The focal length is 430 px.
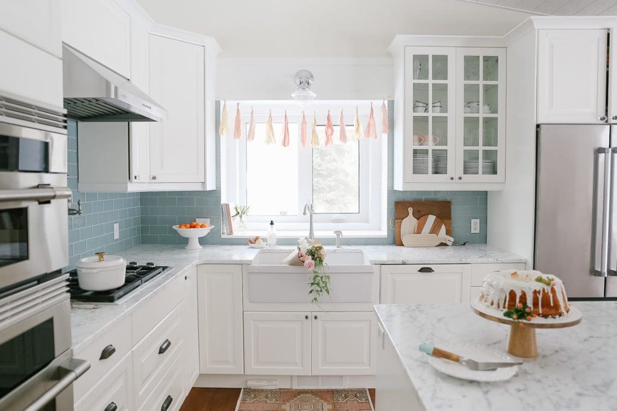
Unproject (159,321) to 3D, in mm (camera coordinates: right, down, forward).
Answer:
(-732, 570, 2098)

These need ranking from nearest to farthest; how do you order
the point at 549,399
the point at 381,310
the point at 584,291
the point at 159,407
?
the point at 549,399, the point at 381,310, the point at 159,407, the point at 584,291

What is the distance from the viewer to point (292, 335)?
9.07 ft

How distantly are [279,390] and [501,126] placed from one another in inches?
95.4

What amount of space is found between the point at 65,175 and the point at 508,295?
4.32 feet

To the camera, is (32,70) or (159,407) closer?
(32,70)

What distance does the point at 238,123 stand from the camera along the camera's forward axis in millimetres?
3367

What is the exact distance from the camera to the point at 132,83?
241 centimetres

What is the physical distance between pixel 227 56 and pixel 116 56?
1196 millimetres

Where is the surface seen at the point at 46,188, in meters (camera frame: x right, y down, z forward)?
(-0.67, -0.04, 1.09)

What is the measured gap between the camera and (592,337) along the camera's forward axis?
1419 millimetres

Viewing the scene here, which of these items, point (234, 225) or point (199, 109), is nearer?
point (199, 109)

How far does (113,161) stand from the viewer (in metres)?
2.42

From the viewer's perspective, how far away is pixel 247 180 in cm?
368

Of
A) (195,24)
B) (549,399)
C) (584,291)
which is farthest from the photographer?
(195,24)

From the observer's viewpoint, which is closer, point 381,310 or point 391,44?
point 381,310

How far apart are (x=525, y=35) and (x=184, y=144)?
92.9 inches

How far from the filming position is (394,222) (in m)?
3.40

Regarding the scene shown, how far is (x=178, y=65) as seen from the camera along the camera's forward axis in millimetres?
2805

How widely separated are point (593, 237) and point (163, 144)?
2.76 m

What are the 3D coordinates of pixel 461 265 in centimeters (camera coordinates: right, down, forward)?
(101, 39, 281)

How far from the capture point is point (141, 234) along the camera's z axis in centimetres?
339

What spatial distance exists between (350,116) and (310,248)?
141 cm
